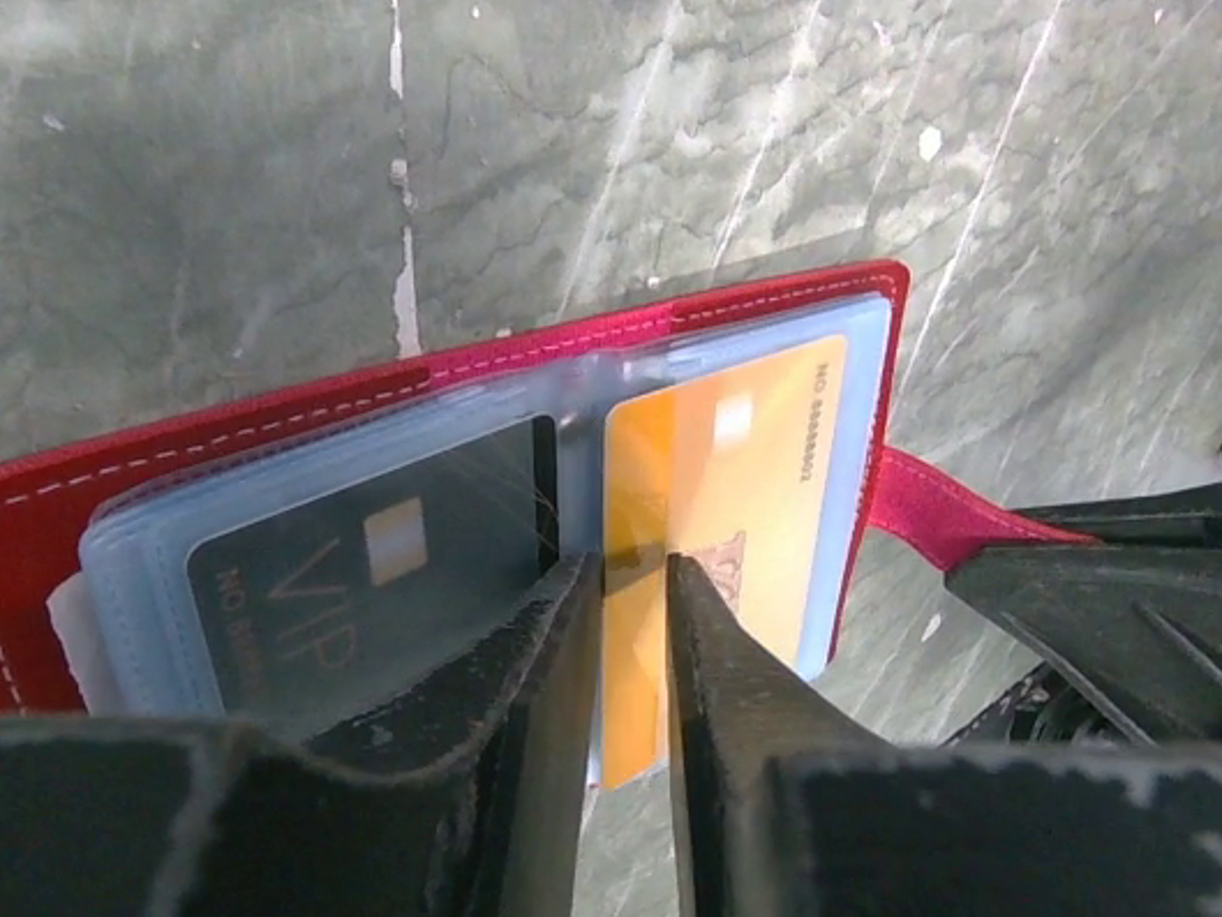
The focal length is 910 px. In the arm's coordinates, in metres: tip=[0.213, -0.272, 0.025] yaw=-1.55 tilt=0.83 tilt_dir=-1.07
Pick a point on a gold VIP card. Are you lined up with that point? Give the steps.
Gold VIP card: pixel (719, 458)
Where the gripper would land if lowered vertically: (666, 573)
Error right in the image ≈ 0.015 m
Error up in the image ≈ 0.015 m
Image right, in the arm's axes = (cos(yaw), sin(yaw)) = (cos(-1.55), sin(-1.55)) = (0.021, -1.000)
Image up, in the arm's axes = (-sin(yaw), cos(yaw)) = (1.000, 0.021)
Move = error right × image right + error up × image up = 0.015 × (0.021, -1.000) + 0.015 × (1.000, 0.021) = (0.015, -0.015) m
Target = tip + move = (0.213, -0.272) + (0.015, -0.015) = (0.228, -0.287) m
Distance to move = √(0.015² + (-0.015)²) = 0.021 m
Lined up (within 0.02 m)? 0.021 ≥ 0.02, so no
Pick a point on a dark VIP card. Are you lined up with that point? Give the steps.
Dark VIP card: pixel (333, 599)
Where the gripper would land if lowered vertically: (666, 573)
Error right in the image ≈ -0.052 m
Error up in the image ≈ 0.020 m (as if seen from straight overhead; perspective puts the point's pixel below the landing spot)
Image right, in the arm's axes = (cos(yaw), sin(yaw)) = (cos(-1.55), sin(-1.55)) = (0.021, -1.000)
Image up, in the arm's axes = (-sin(yaw), cos(yaw)) = (1.000, 0.021)
Move = error right × image right + error up × image up = -0.052 × (0.021, -1.000) + 0.020 × (1.000, 0.021) = (0.019, 0.052) m
Target = tip + move = (0.213, -0.272) + (0.019, 0.052) = (0.232, -0.220) m
Distance to move = √(0.019² + 0.052²) = 0.055 m
Lined up (within 0.02 m)? 0.055 ≥ 0.02, so no
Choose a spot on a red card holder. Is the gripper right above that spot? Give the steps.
Red card holder: pixel (10, 523)
Where the gripper would land if lowered vertically: (666, 573)
Error right in the image ≈ -0.079 m
Error up in the image ≈ 0.040 m
Image right, in the arm's axes = (cos(yaw), sin(yaw)) = (cos(-1.55), sin(-1.55)) = (0.021, -1.000)
Image up, in the arm's axes = (-sin(yaw), cos(yaw)) = (1.000, 0.021)
Move = error right × image right + error up × image up = -0.079 × (0.021, -1.000) + 0.040 × (1.000, 0.021) = (0.038, 0.080) m
Target = tip + move = (0.213, -0.272) + (0.038, 0.080) = (0.251, -0.192) m
Distance to move = √(0.038² + 0.080²) = 0.089 m
Lined up (within 0.02 m)? 0.089 ≥ 0.02, so no
